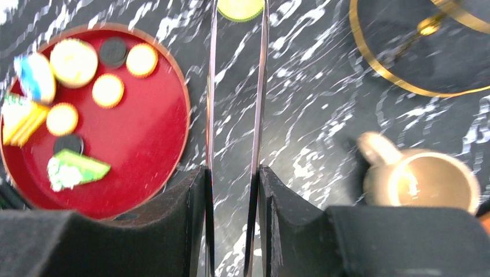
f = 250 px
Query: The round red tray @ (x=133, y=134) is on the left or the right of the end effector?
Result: left
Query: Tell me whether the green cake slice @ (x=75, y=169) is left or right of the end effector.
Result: left
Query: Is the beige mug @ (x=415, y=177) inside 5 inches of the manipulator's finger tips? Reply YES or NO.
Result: NO
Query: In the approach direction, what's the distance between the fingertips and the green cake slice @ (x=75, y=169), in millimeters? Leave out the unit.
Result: 114
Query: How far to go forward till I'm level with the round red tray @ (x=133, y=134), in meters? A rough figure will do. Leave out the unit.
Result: 0.18
